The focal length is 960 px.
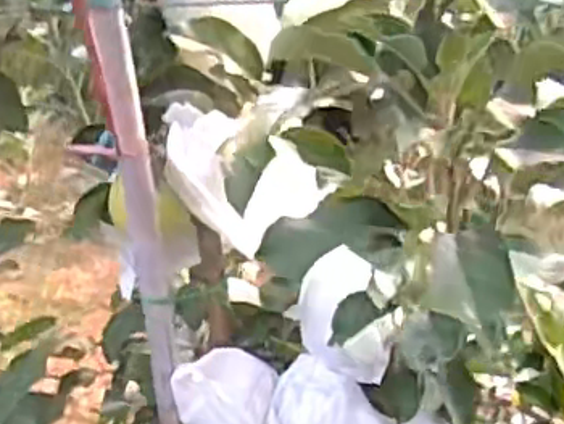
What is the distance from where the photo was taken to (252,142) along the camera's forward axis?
0.677 meters

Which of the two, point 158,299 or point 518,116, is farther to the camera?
point 158,299

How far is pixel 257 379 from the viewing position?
786 mm

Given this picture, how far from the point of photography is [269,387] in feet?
2.586

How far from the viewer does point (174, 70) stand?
0.797m

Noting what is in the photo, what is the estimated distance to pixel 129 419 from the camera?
1.178m

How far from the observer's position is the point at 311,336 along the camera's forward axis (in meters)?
0.774

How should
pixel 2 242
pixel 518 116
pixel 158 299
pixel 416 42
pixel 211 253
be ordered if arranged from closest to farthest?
pixel 416 42, pixel 518 116, pixel 158 299, pixel 211 253, pixel 2 242

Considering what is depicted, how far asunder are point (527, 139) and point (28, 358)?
486mm

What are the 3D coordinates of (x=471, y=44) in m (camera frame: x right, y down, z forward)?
(0.086, -0.076, 0.441)

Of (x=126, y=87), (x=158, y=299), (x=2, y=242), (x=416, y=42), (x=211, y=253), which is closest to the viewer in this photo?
(x=416, y=42)

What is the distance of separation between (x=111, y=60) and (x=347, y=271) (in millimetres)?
241

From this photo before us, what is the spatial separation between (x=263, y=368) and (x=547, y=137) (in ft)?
1.324

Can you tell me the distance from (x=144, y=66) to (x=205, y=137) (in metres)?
0.094

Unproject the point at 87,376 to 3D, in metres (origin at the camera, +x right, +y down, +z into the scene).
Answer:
(-0.222, 0.188, 1.080)

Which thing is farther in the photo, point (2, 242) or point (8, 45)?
point (2, 242)

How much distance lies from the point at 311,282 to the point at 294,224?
0.679 ft

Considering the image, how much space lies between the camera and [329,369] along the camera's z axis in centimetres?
76.0

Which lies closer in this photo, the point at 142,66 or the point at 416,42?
the point at 416,42

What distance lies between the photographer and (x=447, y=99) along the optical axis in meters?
0.457

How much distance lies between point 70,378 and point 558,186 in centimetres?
57.9

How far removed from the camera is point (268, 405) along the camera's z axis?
782 millimetres

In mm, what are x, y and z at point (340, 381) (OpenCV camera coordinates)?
(46, 133, 751)
